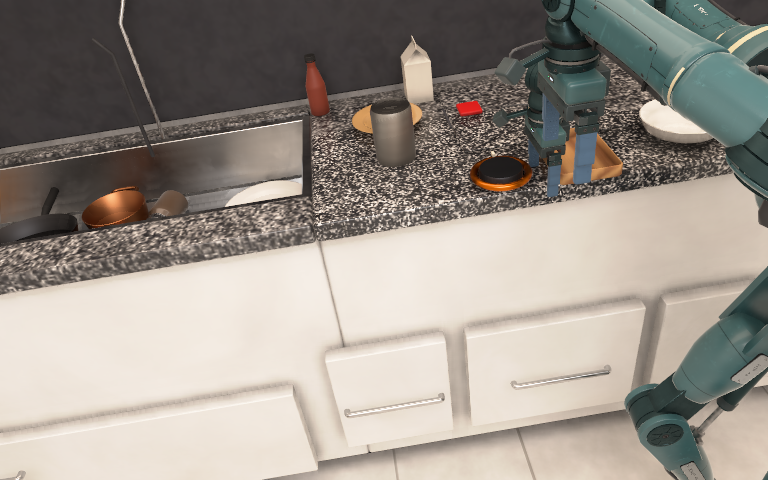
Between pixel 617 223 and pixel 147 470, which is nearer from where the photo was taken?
pixel 617 223

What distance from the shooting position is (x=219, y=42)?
1.562m

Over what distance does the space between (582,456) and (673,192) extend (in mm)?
831

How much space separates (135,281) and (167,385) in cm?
34.1

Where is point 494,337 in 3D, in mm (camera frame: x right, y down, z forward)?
(272, 240, 1488)

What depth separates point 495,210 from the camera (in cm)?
124.9

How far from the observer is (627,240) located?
55.20 inches

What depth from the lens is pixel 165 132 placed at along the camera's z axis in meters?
1.669

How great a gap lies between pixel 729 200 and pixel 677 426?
520mm

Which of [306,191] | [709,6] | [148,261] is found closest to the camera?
[709,6]

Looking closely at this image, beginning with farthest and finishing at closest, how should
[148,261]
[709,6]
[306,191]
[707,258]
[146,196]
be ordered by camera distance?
[146,196] > [707,258] > [306,191] > [148,261] > [709,6]

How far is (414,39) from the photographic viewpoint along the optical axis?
161.2cm

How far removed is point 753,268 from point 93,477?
1804 mm

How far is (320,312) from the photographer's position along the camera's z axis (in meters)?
1.431

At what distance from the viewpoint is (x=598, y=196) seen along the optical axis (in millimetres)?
1319

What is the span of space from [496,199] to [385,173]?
0.857 ft

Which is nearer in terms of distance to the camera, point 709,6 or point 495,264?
point 709,6

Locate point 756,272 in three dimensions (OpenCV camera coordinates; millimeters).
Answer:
(929, 81, 1510)

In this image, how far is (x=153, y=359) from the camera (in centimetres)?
146.2

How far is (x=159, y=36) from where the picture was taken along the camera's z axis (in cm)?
153.7

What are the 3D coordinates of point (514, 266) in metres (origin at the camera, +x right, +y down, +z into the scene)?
(0.304, 0.062, 1.412)

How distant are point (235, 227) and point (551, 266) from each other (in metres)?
0.728

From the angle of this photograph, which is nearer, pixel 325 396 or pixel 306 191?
pixel 306 191
